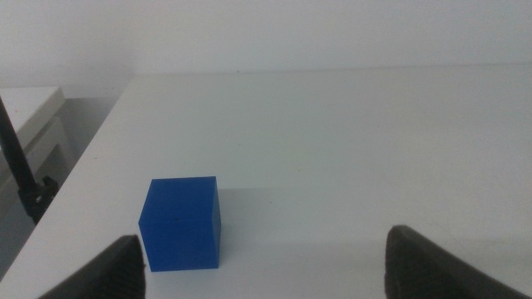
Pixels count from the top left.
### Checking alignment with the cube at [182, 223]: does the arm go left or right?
Left

